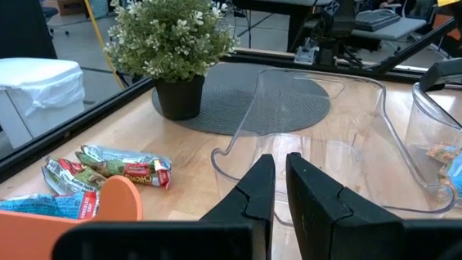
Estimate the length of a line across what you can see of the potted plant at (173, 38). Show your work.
True size ≈ 14.6 cm
Edge pixels: (137, 75), (210, 2)
Size in the image = √((210 - 137)² + (75 - 2)²) = 103 px
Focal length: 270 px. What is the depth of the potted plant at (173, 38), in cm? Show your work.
Distance = focal length × true size / size in the image = 270 × 14.6 / 103 = 38.3 cm
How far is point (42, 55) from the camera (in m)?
2.049
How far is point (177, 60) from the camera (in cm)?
36.1
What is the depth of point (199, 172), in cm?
35.2
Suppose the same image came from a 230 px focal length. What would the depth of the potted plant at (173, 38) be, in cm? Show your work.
Distance = focal length × true size / size in the image = 230 × 14.6 / 103 = 32.6 cm
